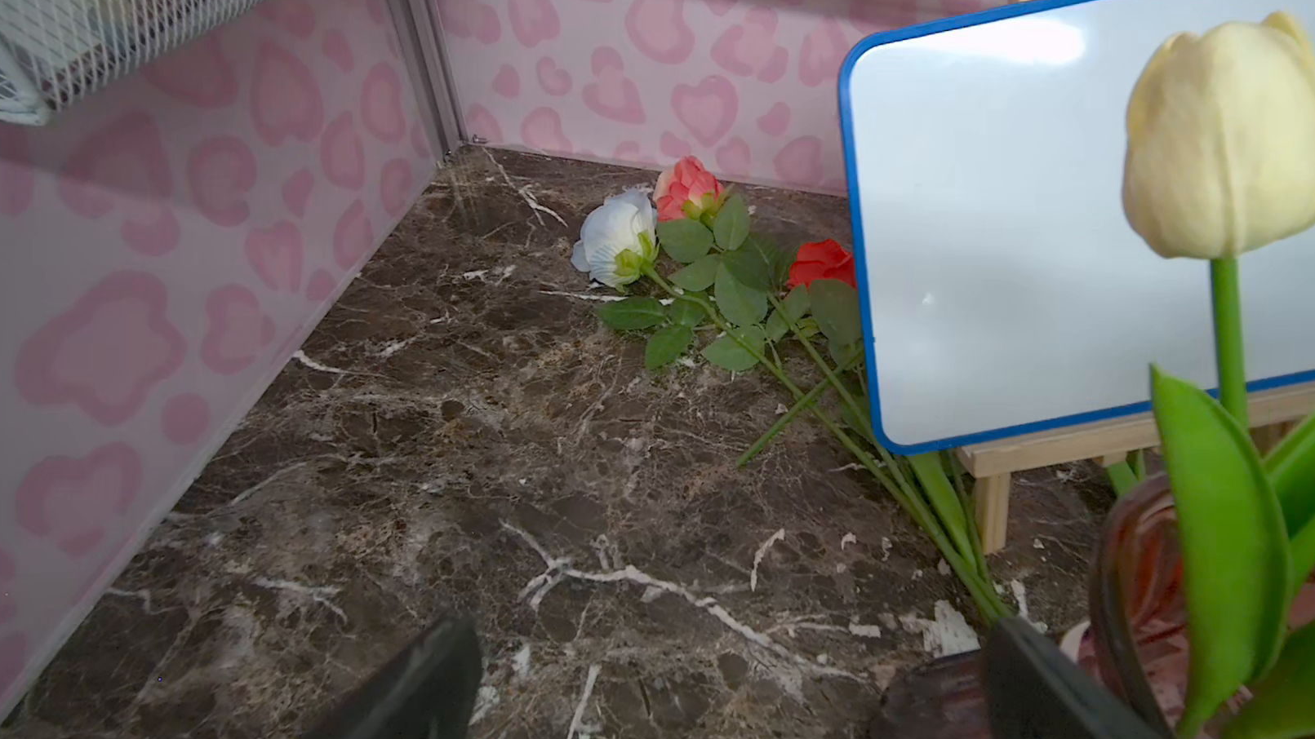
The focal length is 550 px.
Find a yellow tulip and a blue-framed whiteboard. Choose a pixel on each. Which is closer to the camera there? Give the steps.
Yellow tulip: pixel (1232, 175), depth ≈ 10.6 cm
Blue-framed whiteboard: pixel (1020, 304), depth ≈ 27.5 cm
Compare the depths: 10.6 < 27.5
Closer to the camera: yellow tulip
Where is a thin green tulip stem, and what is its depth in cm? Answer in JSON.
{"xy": [1222, 267], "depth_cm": 12.2}
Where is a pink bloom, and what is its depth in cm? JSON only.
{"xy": [689, 196], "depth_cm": 51.4}
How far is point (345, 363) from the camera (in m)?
0.407
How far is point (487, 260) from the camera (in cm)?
49.5
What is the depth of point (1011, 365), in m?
0.286
